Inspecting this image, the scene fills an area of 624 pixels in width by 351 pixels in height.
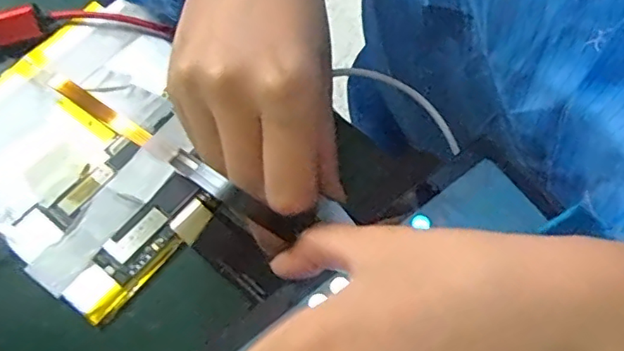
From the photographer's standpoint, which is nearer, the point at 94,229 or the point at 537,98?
the point at 537,98

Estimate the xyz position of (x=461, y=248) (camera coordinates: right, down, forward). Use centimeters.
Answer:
(4.6, 2.2, 16.3)

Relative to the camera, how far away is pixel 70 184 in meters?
0.259

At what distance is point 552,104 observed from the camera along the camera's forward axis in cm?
20.5

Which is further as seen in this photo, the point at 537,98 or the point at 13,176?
the point at 13,176

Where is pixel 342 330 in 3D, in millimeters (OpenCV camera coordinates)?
(9, 42, 147)

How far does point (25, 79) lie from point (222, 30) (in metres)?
0.136

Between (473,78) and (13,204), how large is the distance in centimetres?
20.8

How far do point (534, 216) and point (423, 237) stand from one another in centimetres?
6.3

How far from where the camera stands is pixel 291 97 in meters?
0.183

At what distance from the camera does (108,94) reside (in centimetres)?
27.6

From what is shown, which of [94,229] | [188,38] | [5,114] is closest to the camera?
[188,38]

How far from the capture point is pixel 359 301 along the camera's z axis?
156mm

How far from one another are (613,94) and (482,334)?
9.7 centimetres

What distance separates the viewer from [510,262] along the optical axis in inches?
6.07

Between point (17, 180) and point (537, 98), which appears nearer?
point (537, 98)

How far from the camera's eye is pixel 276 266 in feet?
0.685

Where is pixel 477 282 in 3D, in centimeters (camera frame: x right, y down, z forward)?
(4.7, 3.1, 15.1)

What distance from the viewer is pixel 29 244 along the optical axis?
250 mm

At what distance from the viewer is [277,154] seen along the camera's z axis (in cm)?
18.7

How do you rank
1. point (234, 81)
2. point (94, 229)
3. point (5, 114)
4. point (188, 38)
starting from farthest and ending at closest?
1. point (5, 114)
2. point (94, 229)
3. point (188, 38)
4. point (234, 81)

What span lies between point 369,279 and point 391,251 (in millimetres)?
14

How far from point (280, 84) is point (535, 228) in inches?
4.36
